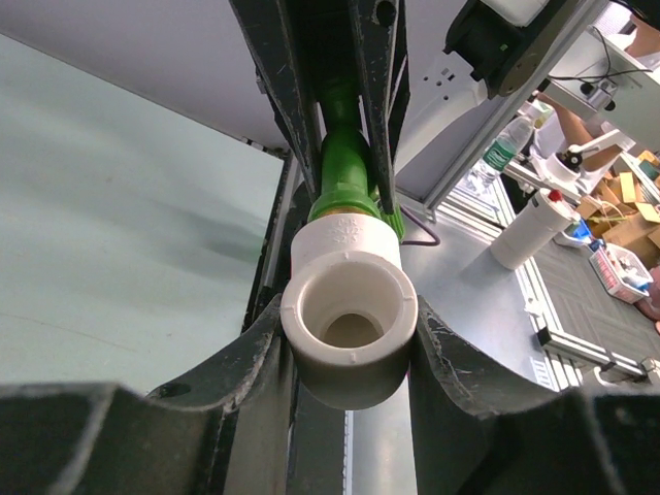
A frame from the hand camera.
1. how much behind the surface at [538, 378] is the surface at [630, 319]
roughly 228.4 centimeters
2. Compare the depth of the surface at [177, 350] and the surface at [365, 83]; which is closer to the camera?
the surface at [365, 83]
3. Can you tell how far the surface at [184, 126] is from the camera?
roughly 72.5 centimeters
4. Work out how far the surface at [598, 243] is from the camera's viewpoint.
roughly 345.3 centimeters
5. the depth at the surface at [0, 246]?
roughly 45.8 centimeters
